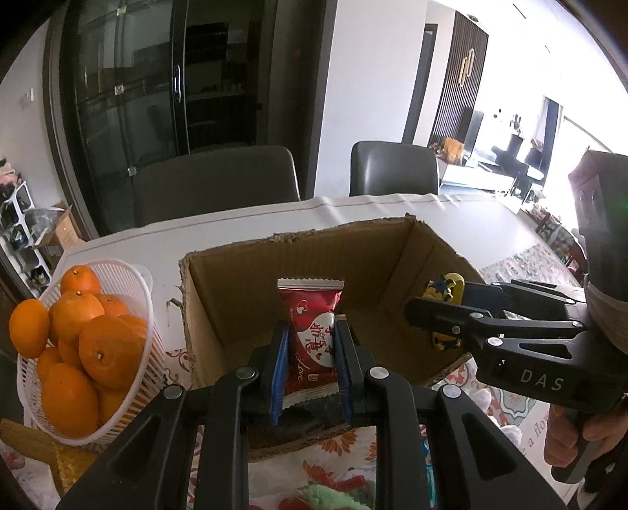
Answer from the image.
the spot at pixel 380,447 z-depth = 51 mm
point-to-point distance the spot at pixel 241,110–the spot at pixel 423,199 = 2695 mm
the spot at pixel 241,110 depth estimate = 2356 mm
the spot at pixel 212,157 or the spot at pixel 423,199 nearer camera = The spot at pixel 212,157
